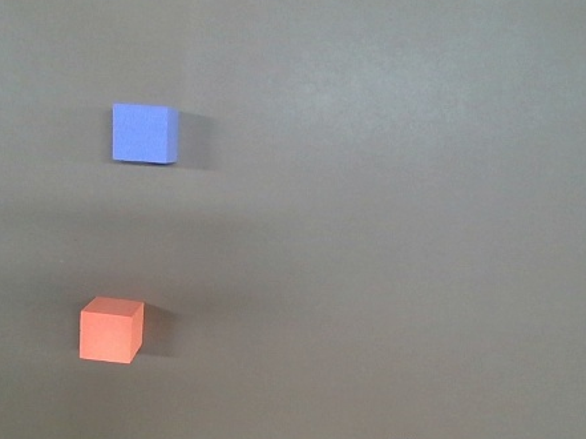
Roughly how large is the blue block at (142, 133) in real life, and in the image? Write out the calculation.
Actual span ≈ 6.9 cm
Edge pixels: (113, 133), (177, 133)
Span in pixels = 177 - 113 = 64 px
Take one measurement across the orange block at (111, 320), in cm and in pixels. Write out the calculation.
Actual span ≈ 8.0 cm
Edge pixels: (107, 361), (114, 298)
Span in pixels = √((114 - 107)² + (361 - 298)²) = 63 px
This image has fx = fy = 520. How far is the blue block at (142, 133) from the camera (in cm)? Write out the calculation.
Distance from the camera = focal length · actual span / span in pixels = 520 · 6.9 / 64 = 56.1 cm
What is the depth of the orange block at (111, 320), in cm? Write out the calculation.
Distance from the camera = focal length · actual span / span in pixels = 520 · 8.0 / 63 = 66.0 cm
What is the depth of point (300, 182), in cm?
62.3
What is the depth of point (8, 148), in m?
0.623
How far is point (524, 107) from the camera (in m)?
0.593
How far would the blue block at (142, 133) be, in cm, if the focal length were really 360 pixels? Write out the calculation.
Distance from the camera = focal length · actual span / span in pixels = 360 · 6.9 / 64 = 38.8 cm
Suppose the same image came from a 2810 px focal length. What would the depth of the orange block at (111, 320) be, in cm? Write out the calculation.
Distance from the camera = focal length · actual span / span in pixels = 2810 · 8.0 / 63 = 356.8 cm
